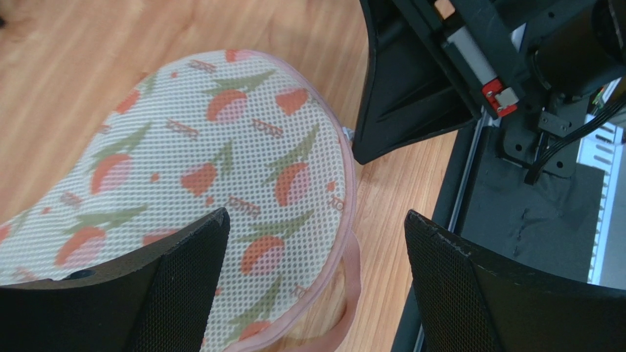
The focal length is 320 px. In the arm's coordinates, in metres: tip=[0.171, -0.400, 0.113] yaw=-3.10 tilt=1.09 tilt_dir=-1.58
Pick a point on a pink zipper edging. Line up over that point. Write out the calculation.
Pink zipper edging: at (268, 336)
Where the gripper would land: (308, 226)
Offset right in the image ≈ -0.023 m
Offset up in the image ≈ -0.066 m
Image right, in the arm's axes = (cos(yaw), sin(yaw)) = (cos(-3.10), sin(-3.10)) = (-0.999, -0.042)
Image up, in the arm's axes = (-sin(yaw), cos(yaw)) = (0.042, -0.999)
Move = offset right × image right + offset up × image up = -0.023 × (-0.999, -0.042) + (-0.066) × (0.042, -0.999) = (0.020, 0.067) m
Goal = tip + move = (0.171, -0.400) + (0.020, 0.067) = (0.191, -0.333) m
Distance to move = √(0.020² + 0.067²) = 0.070 m
Lined up to begin with (within 0.02 m)? 0.070 ≥ 0.02, so no
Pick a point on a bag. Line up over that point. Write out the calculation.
Bag: at (220, 137)
Where the gripper would land: (308, 226)
Offset right in the image ≈ -0.059 m
Offset up in the image ≈ 0.058 m
Image right, in the arm's axes = (cos(yaw), sin(yaw)) = (cos(-3.10), sin(-3.10)) = (-0.999, -0.042)
Image up, in the arm's axes = (-sin(yaw), cos(yaw)) = (0.042, -0.999)
Move = offset right × image right + offset up × image up = -0.059 × (-0.999, -0.042) + 0.058 × (0.042, -0.999) = (0.061, -0.055) m
Goal = tip + move = (0.171, -0.400) + (0.061, -0.055) = (0.232, -0.455) m
Distance to move = √(0.061² + (-0.055)²) = 0.082 m
Lined up to begin with (within 0.02 m)? 0.082 ≥ 0.02, so no
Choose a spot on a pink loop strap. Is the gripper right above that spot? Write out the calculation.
Pink loop strap: at (335, 338)
Where the gripper would land: (308, 226)
Offset right in the image ≈ 0.026 m
Offset up in the image ≈ -0.080 m
Image right, in the arm's axes = (cos(yaw), sin(yaw)) = (cos(-3.10), sin(-3.10)) = (-0.999, -0.042)
Image up, in the arm's axes = (-sin(yaw), cos(yaw)) = (0.042, -0.999)
Move = offset right × image right + offset up × image up = 0.026 × (-0.999, -0.042) + (-0.080) × (0.042, -0.999) = (-0.029, 0.079) m
Goal = tip + move = (0.171, -0.400) + (-0.029, 0.079) = (0.142, -0.321) m
Distance to move = √((-0.029)² + 0.079²) = 0.084 m
Lined up (within 0.02 m)? 0.084 ≥ 0.02, so no
